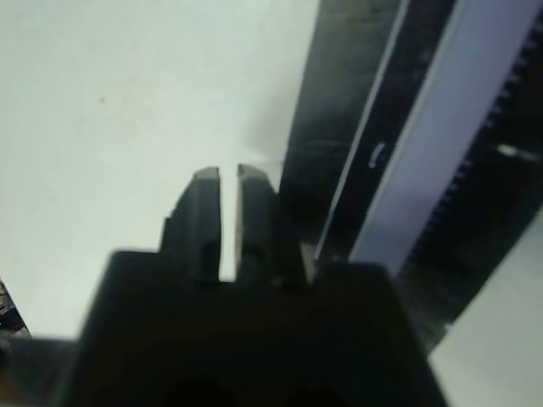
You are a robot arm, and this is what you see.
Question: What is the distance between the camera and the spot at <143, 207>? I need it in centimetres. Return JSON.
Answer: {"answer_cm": 17.1}

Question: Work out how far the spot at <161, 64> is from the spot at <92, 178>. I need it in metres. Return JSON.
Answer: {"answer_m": 0.097}

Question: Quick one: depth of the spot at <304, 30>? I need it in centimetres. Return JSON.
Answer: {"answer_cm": 9.6}

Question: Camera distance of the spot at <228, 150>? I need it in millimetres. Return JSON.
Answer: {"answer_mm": 127}

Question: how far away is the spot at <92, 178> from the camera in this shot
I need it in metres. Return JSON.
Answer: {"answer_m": 0.182}

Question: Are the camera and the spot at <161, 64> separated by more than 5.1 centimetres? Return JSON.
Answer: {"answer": true}

